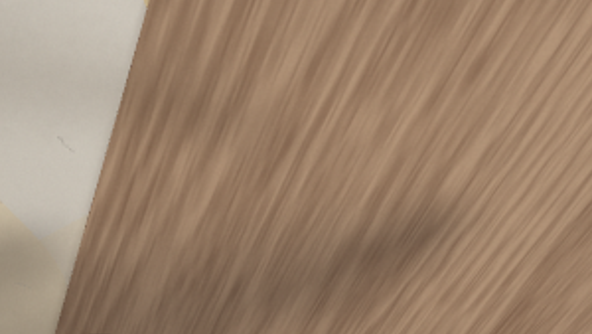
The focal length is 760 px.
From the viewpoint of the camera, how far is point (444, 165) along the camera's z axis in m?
0.183

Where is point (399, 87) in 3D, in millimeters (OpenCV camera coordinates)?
(23, -17, 165)

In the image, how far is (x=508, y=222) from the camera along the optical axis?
0.200 m

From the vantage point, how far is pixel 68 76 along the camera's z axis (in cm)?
16.1

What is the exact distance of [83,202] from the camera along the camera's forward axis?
7.37 inches

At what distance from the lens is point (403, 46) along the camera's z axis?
15.7 centimetres

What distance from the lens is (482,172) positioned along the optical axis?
0.186 m

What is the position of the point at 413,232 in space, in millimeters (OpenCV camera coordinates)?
(31, 17, 200)

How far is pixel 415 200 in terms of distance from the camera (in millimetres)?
192

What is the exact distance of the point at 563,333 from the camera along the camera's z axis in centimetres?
24.0

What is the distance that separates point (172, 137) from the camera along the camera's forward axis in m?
0.173
